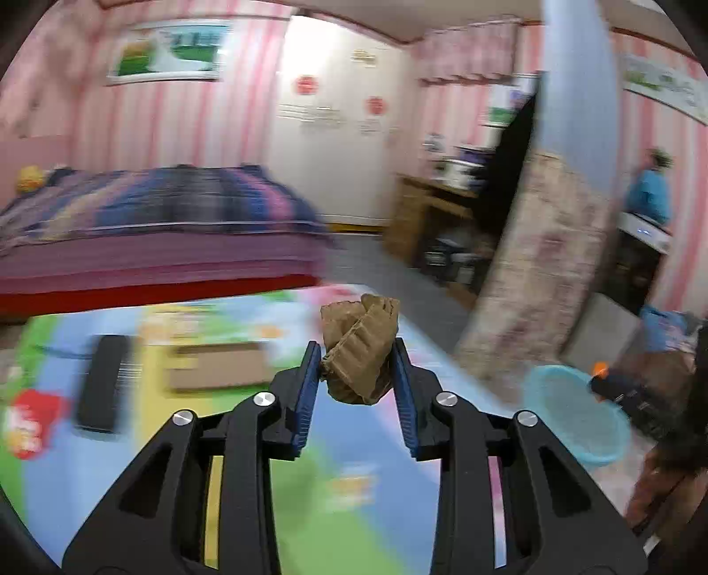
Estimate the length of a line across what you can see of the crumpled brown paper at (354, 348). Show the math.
Real span: about 2.8 cm
Endpoints: (325, 346), (391, 351)
Span in the image = sqrt((391 - 325)^2 + (351 - 346)^2) = 66 px
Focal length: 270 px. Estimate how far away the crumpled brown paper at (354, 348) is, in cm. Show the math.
Distance = focal length * real span / span in the image = 270 * 2.8 / 66 = 11.5 cm
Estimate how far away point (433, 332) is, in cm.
142.6
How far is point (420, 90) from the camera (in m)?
2.46
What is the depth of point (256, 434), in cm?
6.1
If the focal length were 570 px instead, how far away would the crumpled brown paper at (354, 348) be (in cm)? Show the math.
Distance = focal length * real span / span in the image = 570 * 2.8 / 66 = 24.2 cm
